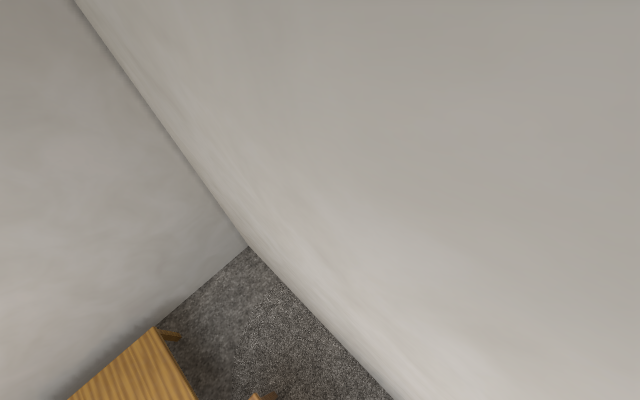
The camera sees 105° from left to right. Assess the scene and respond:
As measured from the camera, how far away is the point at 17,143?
110.3 cm

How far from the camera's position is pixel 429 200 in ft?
0.871

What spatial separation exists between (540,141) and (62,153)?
180.4 centimetres

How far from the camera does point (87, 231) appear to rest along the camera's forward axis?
1.547 m

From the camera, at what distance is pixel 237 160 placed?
0.751 metres

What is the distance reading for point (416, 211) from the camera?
0.293 metres

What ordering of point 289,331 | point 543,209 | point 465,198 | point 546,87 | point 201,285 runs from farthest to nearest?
1. point 201,285
2. point 289,331
3. point 465,198
4. point 543,209
5. point 546,87

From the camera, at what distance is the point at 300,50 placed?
0.260m

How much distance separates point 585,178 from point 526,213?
4.9cm

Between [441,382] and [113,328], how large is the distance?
8.909 ft

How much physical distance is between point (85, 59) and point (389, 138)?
4.996ft

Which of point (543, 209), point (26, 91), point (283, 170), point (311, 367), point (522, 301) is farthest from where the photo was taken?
point (311, 367)

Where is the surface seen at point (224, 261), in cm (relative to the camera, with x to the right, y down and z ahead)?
(-111.7, 71.9, 288.7)

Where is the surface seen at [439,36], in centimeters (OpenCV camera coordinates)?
(7.8, -10.7, 16.1)

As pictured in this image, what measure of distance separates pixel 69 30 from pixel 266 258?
6.268 feet

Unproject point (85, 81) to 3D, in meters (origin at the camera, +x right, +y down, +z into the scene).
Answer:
(-1.091, -0.551, 1.149)

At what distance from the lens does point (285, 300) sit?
8.893 feet

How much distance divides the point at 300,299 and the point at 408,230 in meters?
2.505

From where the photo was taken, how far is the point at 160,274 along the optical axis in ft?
7.340

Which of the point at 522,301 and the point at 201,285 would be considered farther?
the point at 201,285

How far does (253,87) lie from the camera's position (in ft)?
1.265

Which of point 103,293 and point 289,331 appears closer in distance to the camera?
point 103,293

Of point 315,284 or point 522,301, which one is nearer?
point 522,301
